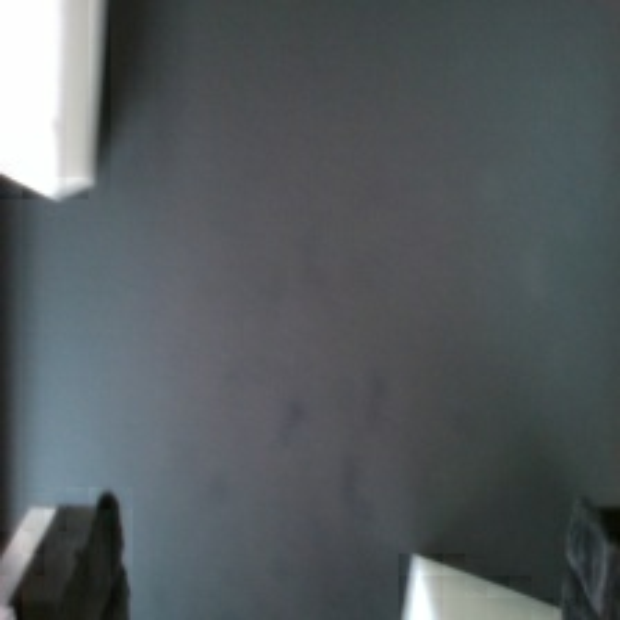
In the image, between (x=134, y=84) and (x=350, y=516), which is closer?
(x=134, y=84)

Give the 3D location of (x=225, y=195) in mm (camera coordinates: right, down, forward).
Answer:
(-47, -32, 229)

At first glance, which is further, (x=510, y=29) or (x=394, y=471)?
(x=394, y=471)

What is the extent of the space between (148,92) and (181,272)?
2.12 inches

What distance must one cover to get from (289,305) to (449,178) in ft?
0.304

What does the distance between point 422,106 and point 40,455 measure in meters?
0.236

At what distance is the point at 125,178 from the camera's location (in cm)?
22.8

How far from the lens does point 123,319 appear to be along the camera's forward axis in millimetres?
238

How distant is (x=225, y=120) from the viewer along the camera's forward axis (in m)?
0.225

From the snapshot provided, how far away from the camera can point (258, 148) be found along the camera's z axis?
0.743 ft

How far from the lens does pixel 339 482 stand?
0.816 ft

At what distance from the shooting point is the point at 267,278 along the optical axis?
0.770 feet

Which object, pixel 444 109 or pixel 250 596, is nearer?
pixel 444 109

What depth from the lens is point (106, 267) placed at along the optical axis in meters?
0.234

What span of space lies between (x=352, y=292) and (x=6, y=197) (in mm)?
183

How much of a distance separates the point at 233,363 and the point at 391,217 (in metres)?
0.097

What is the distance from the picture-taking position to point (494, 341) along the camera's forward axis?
0.784 feet

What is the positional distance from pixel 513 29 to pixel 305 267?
0.125 meters

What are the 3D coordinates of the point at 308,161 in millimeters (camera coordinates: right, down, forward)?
(-3, -42, 227)

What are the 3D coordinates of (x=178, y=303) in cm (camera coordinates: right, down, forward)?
(-7.4, -0.1, 23.7)

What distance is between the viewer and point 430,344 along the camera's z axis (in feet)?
0.784
